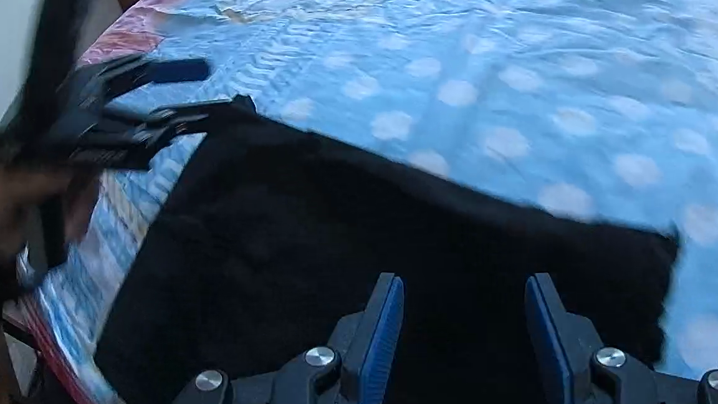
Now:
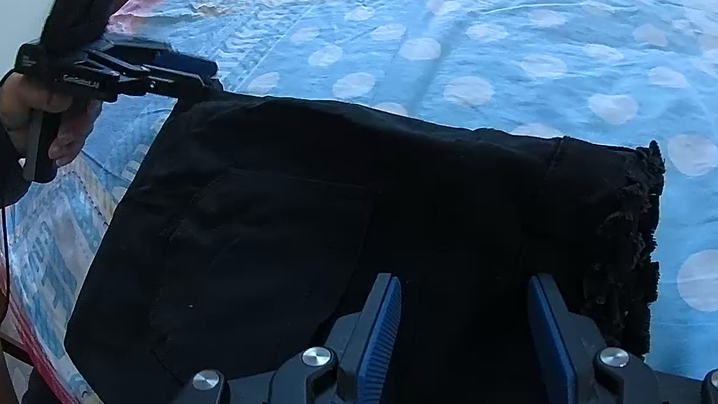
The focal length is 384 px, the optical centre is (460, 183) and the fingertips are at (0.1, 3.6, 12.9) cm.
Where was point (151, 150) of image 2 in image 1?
[184, 171]
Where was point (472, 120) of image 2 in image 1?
[506, 175]
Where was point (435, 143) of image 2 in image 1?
[487, 220]
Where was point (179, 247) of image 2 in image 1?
[208, 273]
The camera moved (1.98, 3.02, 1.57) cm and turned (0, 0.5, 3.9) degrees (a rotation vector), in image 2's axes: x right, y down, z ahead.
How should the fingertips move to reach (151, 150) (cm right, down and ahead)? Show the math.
In image 1: (184, 171)
Lens distortion: too large to triangulate
Depth ≈ 20.8 cm
Right of the camera ≈ -22.3 cm
Down from the camera ≈ -2.4 cm
Offset = (right, down, depth) - fingertips = (-22.3, -2.4, 20.8) - (0.1, 3.6, 12.9) = (-22.4, -6.0, 7.9) cm
Between the fingers? no
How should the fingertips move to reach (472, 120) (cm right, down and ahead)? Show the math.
In image 1: (506, 175)
Lens distortion: small
With the camera's turn undone = (506, 175) rotated by (0, -0.5, -3.9) degrees = (502, 172)
Parallax in y = 172 - 120 = 52 px
Pixels from centre = 172 - 183 = -11 px
Depth = (focal length · move down - pixels from centre · move ahead) / parallax = (384 · 3.02 - (-11) · 1.57) / 52 = (1159.68 - (-17.27)) / 52 = 1176.95 / 52 = 22.6 cm
Right of the camera = (x - centre x) · depth / focal length = (472 - 460) · 22.6 / 384 = 0.7 cm
Down from the camera = (y - centre y) · depth / focal length = (120 - 183) · 22.6 / 384 = -3.7 cm
Offset = (right, down, depth) - fingertips = (0.7, -3.7, 22.6) - (0.1, 3.6, 12.9) = (0.6, -7.3, 9.7) cm
Between the fingers? no
